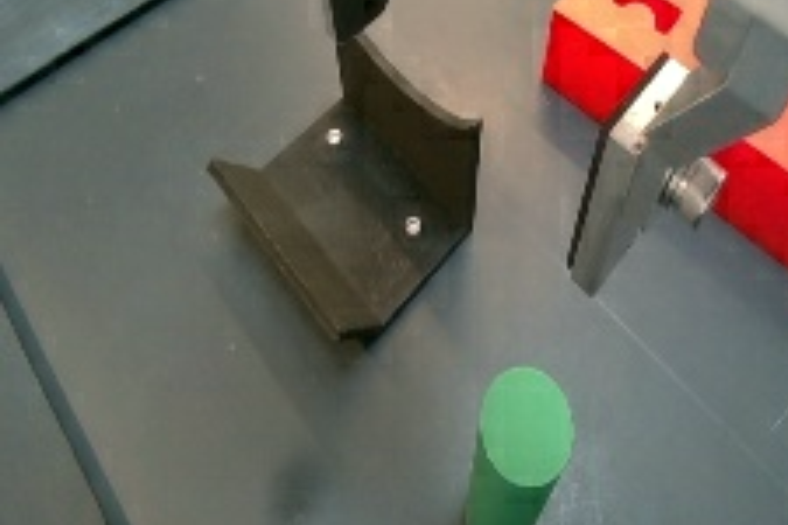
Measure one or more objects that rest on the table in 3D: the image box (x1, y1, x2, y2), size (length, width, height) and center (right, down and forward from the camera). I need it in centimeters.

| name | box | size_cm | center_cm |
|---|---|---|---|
| black plastic bracket | [210, 38, 483, 340] | [11.9, 10.5, 6.1] | [-3.0, -3.9, 32.1] |

